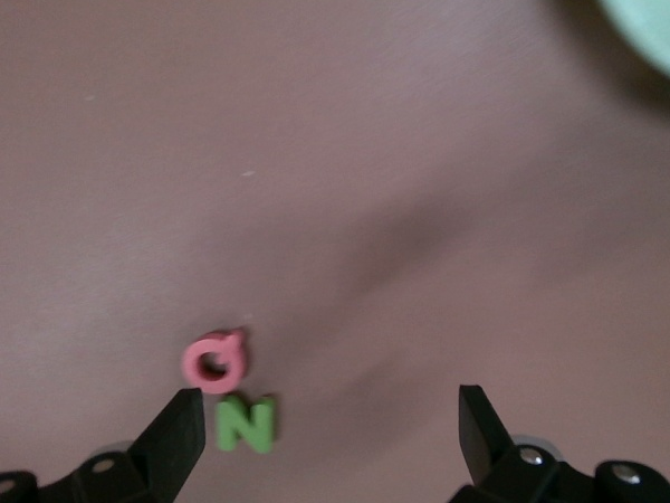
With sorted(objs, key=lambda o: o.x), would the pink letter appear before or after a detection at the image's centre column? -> Before.
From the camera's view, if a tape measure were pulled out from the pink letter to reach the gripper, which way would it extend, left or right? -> Right.
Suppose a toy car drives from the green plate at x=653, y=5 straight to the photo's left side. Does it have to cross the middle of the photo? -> Yes.
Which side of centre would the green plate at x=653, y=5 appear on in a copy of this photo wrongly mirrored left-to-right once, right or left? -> Left.
